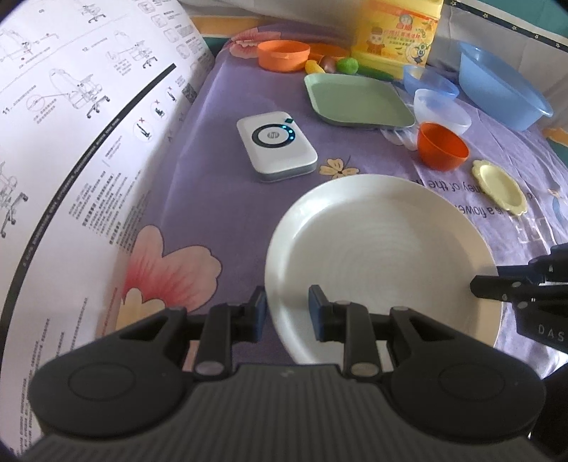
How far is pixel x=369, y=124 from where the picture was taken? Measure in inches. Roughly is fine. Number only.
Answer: 11
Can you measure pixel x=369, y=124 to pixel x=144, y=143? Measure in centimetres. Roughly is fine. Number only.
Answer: 27
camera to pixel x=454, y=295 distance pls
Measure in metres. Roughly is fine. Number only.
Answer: 0.17
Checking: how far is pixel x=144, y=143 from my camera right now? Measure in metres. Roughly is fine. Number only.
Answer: 0.26
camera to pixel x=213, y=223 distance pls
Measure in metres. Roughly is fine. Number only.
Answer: 0.21
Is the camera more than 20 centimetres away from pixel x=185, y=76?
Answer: Yes
